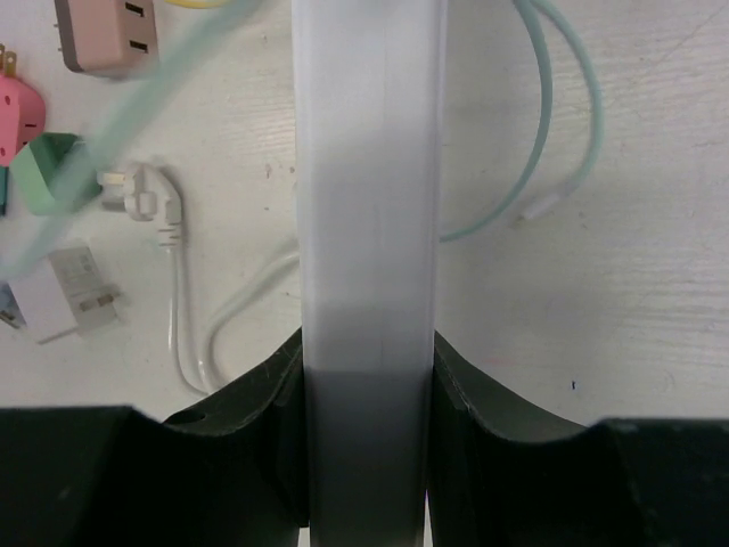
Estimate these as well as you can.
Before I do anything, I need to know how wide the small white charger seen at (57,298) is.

approx. 2.5 inches

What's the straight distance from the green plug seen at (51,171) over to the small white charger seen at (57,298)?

approx. 3.2 inches

